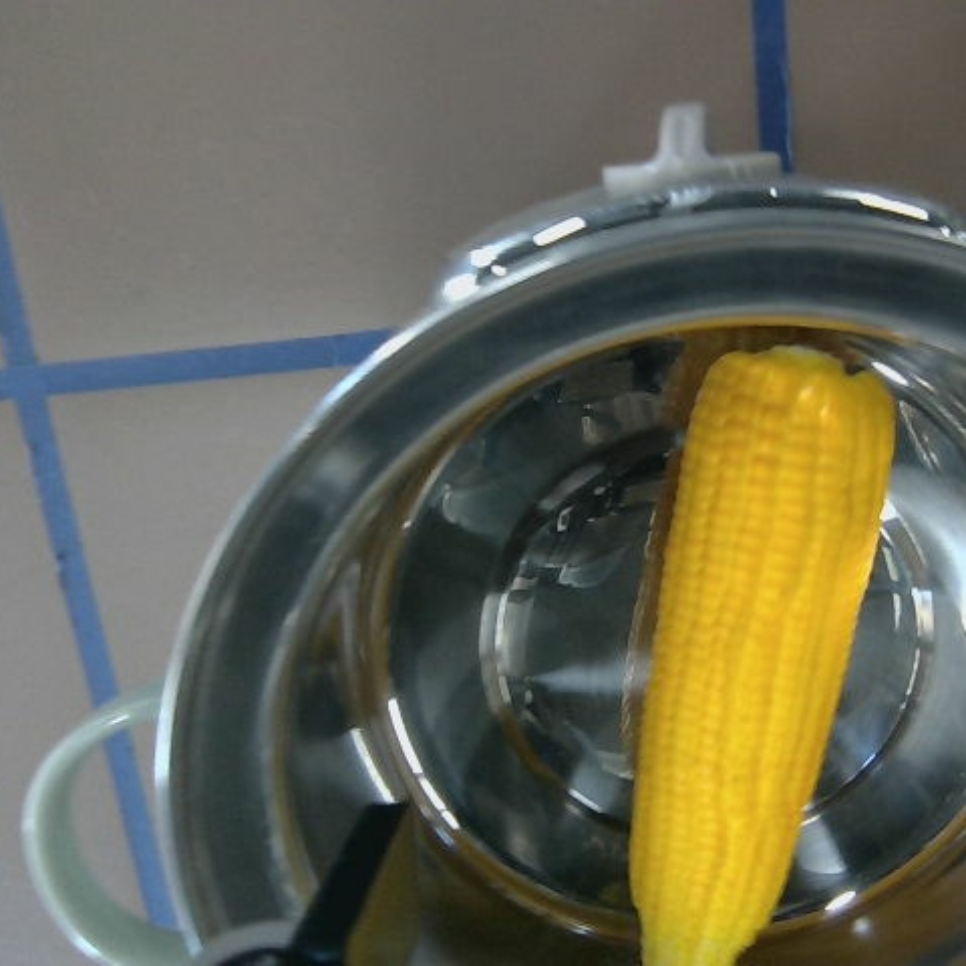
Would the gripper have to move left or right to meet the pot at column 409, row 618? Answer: The pot at column 409, row 618? left.
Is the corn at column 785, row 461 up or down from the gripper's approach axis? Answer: It's up in the gripper's frame.
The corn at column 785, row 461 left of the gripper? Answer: no
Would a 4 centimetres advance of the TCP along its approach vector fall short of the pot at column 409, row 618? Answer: yes
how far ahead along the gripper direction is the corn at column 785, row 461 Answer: About 55 millimetres along the axis.
